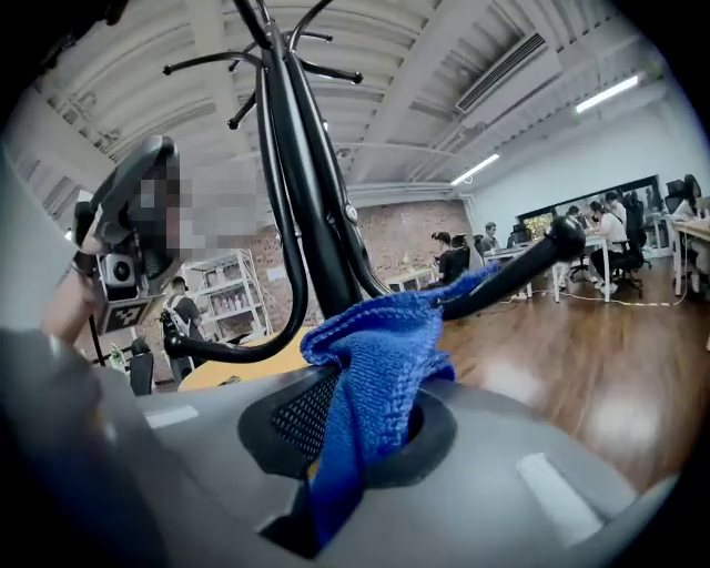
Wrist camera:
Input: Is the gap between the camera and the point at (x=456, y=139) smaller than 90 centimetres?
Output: No
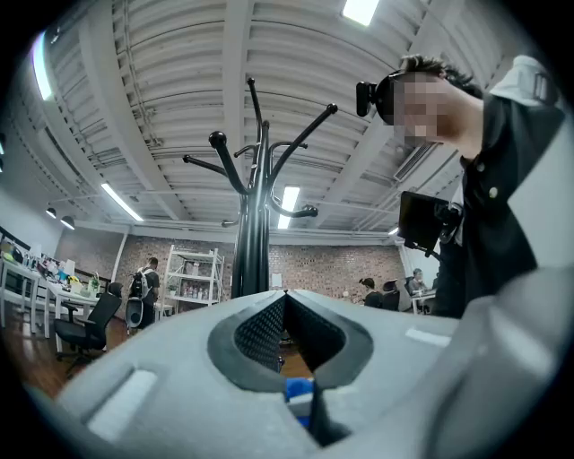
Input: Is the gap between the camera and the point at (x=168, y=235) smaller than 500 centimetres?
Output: Yes
